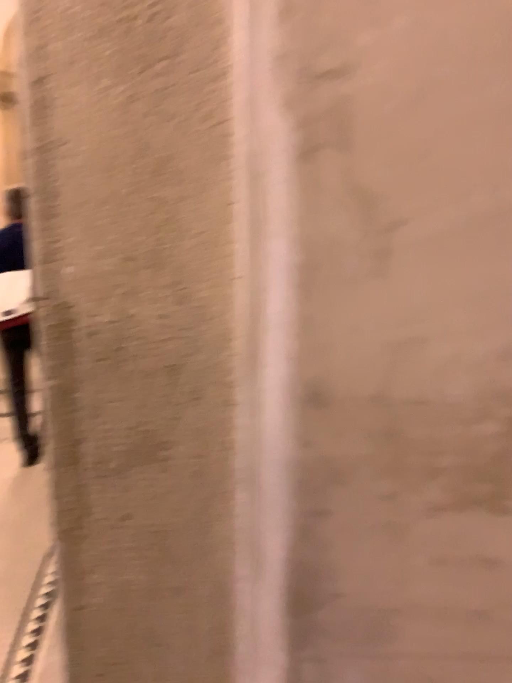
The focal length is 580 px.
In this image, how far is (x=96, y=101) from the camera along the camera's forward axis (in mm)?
432

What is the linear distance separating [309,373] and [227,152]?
0.19m

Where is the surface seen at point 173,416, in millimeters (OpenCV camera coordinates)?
(-71, 65, 490)

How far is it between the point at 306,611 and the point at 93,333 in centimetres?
27

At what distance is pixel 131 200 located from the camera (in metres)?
0.45

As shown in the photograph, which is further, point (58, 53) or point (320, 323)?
point (58, 53)

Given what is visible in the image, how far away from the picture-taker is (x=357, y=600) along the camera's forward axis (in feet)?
1.39

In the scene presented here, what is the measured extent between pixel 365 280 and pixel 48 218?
0.25 m

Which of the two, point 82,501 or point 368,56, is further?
point 82,501

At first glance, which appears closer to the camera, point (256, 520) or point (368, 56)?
point (368, 56)

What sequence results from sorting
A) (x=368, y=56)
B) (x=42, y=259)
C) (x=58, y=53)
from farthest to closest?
(x=42, y=259), (x=58, y=53), (x=368, y=56)

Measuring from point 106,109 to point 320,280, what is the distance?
21 centimetres

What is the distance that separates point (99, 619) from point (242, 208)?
0.38m

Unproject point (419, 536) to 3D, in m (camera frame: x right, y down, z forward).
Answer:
(0.11, 0.14, 0.41)

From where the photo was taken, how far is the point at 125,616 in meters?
0.52

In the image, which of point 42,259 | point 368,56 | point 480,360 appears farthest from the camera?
point 42,259

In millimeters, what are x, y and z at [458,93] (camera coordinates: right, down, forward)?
(122, -149, 348)

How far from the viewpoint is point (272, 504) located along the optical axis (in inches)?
16.8

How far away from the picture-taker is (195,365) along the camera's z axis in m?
0.49

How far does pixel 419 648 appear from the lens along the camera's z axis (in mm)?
424

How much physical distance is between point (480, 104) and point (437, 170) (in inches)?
1.7

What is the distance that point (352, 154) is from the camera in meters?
0.37

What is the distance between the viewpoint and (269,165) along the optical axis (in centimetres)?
38
